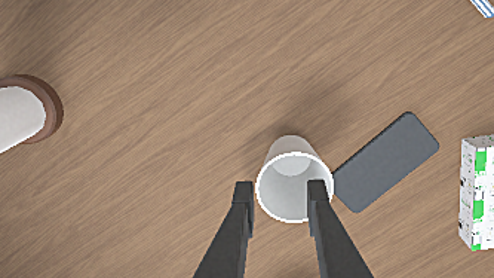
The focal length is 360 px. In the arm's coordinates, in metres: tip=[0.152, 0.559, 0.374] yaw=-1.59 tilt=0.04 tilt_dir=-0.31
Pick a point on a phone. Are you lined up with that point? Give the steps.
Phone: pixel (383, 162)
Where the gripper would land: (274, 71)
Error right in the picture ≈ 0.151 m
Error up in the picture ≈ -0.131 m
Picture right, in the arm's axes = (cos(yaw), sin(yaw)) = (cos(-1.59), sin(-1.59)) = (-0.019, -1.000)
Picture up, in the arm's axes = (-sin(yaw), cos(yaw)) = (1.000, -0.019)
Move = error right × picture right + error up × picture up = 0.151 × (-0.019, -1.000) + (-0.131) × (1.000, -0.019) = (-0.134, -0.149) m
Target = tip + move = (0.152, 0.559) + (-0.134, -0.149) = (0.018, 0.410) m
Length of the move = √((-0.134)² + (-0.149)²) = 0.200 m
Lined up (within 0.02 m)? 0.200 ≥ 0.02, so no
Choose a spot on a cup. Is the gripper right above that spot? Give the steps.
Cup: pixel (290, 179)
Where the gripper would land: (274, 71)
Error right in the picture ≈ 0.018 m
Error up in the picture ≈ -0.151 m
Picture right, in the arm's axes = (cos(yaw), sin(yaw)) = (cos(-1.59), sin(-1.59)) = (-0.019, -1.000)
Picture up, in the arm's axes = (-sin(yaw), cos(yaw)) = (1.000, -0.019)
Move = error right × picture right + error up × picture up = 0.018 × (-0.019, -1.000) + (-0.151) × (1.000, -0.019) = (-0.151, -0.015) m
Target = tip + move = (0.152, 0.559) + (-0.151, -0.015) = (0.001, 0.544) m
Length of the move = √((-0.151)² + (-0.015)²) = 0.152 m
Lined up (within 0.02 m)? 0.152 ≥ 0.02, so no
